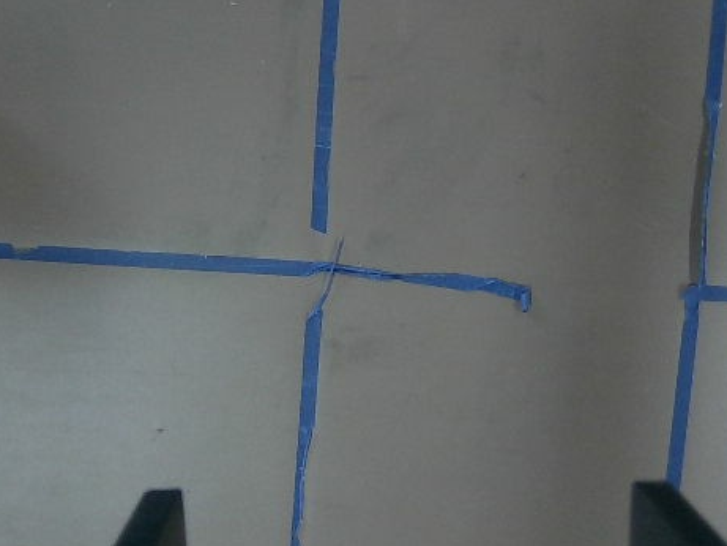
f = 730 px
How far is the spot at [473, 51] from the spot at [626, 145], in centimeters? Just the number. -> 11.0
Estimate depth: the spot at [456, 450]. Answer in centimeters. Just the number. -> 47.4
Quick check: how far is the spot at [259, 455] from the spot at [158, 232], in centimeters? Just the number. -> 15.5
distance camera the spot at [158, 232]
Answer in centimeters. Just the number. -> 44.9
Depth reading at the spot at [473, 51], in centimeters? Just the number. -> 43.9
Estimate the real-world distance between the spot at [456, 450] and the spot at [620, 141]. Answer in centimeters. Just the number. -> 21.9
How far is the spot at [620, 141] from me, looking through this camera, in centimeters? Just the number. -> 44.9
